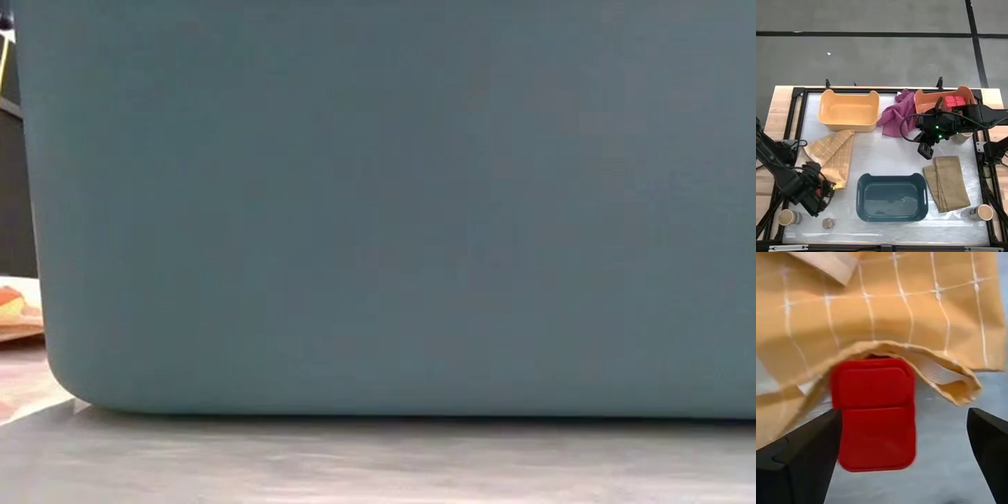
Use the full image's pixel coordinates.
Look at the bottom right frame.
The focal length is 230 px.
For the tan checked cloth at (871, 315), what's the left/right correction for the gripper?
Estimate: 2 cm left.

fingertips to the tan checked cloth at (871, 315), forward component along the approach axis only?
About 9 cm, forward only.

How far are the gripper fingertips from the red tin at (874, 416)?
I estimate 2 cm.

In image space from the wrist cam, does the gripper go up or down toward the tan checked cloth at (871, 315)?
Up from the camera's view.

